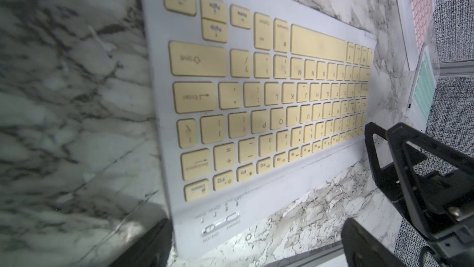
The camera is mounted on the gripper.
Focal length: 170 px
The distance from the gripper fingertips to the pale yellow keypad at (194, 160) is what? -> 47 mm
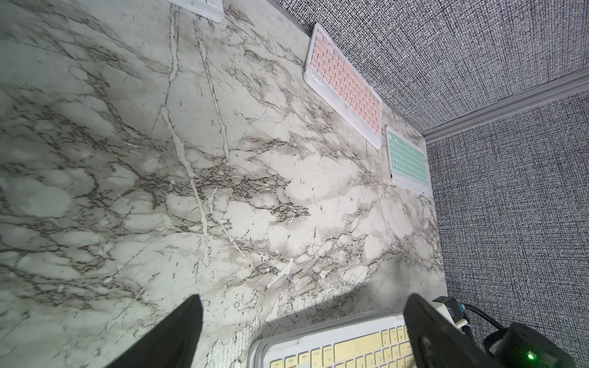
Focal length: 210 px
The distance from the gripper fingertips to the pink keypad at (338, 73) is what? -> 438 mm
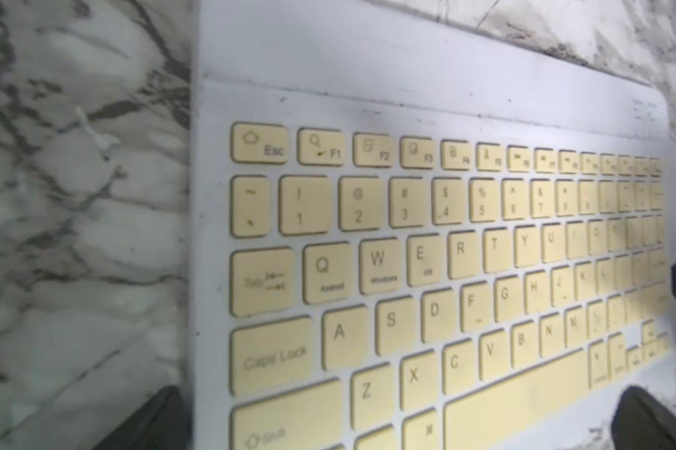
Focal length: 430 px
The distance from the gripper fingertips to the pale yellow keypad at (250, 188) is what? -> 57 mm
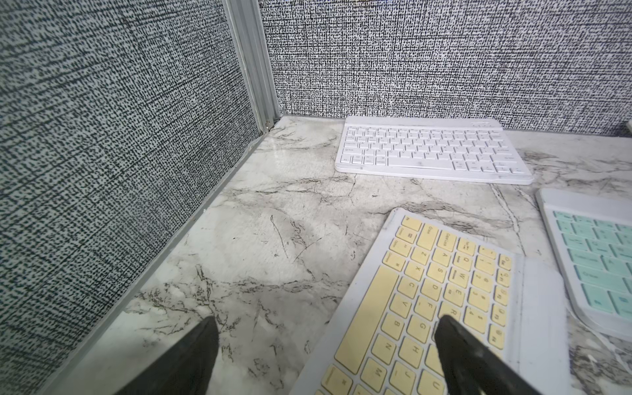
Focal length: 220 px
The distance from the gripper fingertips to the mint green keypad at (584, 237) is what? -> 277 mm
